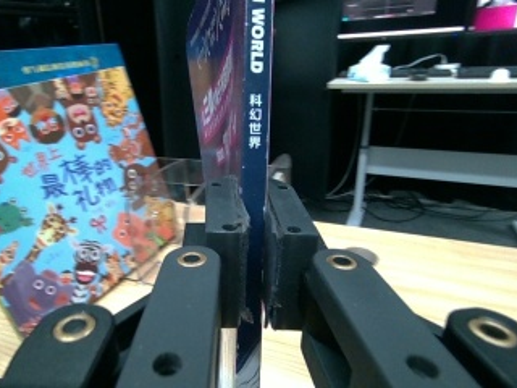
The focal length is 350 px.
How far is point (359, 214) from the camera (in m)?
1.825
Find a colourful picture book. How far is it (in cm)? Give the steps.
Location: (33, 152)
Edge pixels: (5, 90), (104, 293)
Span in the image = sqrt((104 - 5)^2 + (293 - 90)^2) = 226 px
True span: about 25.4 cm
Depth = focal length * true span / span in the image = 350 * 25.4 / 226 = 39.3 cm
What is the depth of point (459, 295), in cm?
39.4
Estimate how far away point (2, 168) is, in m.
0.350
